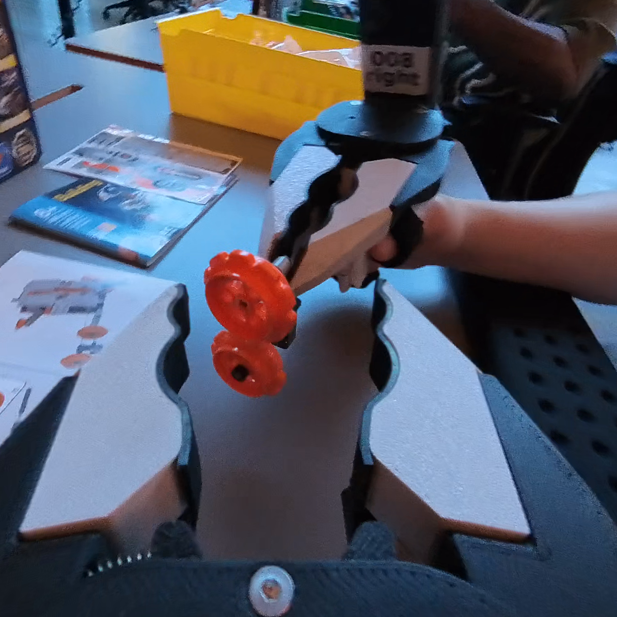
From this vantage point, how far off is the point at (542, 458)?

7.4 cm

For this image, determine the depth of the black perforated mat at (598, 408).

25.0 cm

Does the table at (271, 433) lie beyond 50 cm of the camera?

no

